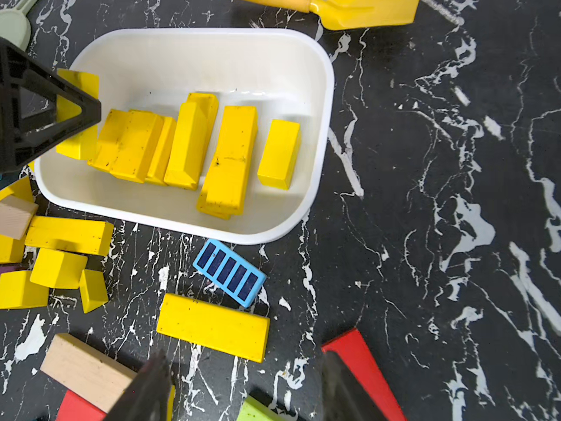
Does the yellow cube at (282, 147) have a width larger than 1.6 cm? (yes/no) Yes
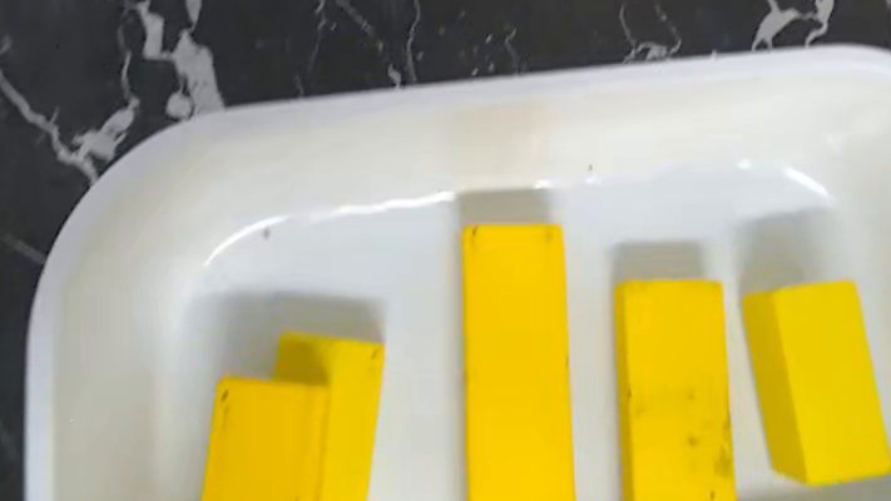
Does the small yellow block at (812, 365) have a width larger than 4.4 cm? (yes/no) No
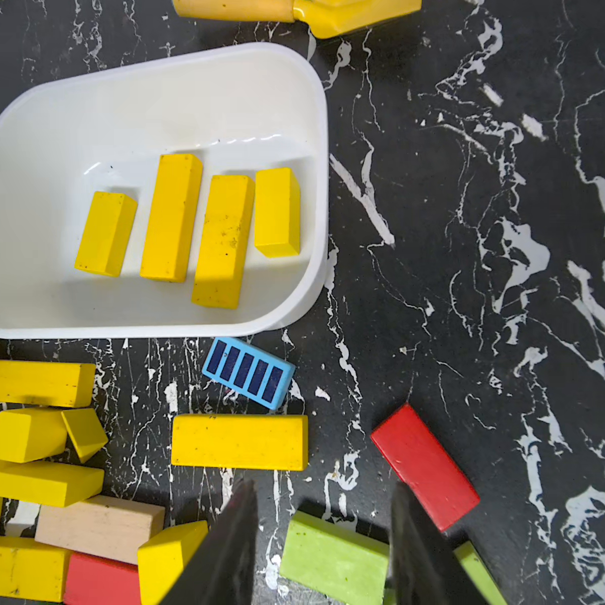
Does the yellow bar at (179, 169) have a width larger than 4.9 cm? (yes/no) No
